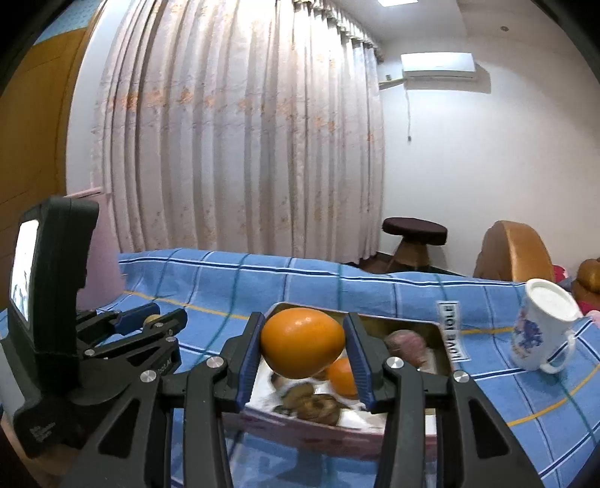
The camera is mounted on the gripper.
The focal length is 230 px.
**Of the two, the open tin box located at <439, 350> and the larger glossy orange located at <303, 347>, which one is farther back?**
open tin box

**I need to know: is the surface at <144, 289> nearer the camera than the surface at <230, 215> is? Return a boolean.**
true

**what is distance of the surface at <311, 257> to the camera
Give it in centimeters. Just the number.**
173.7

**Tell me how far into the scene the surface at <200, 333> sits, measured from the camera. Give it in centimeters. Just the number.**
27.5

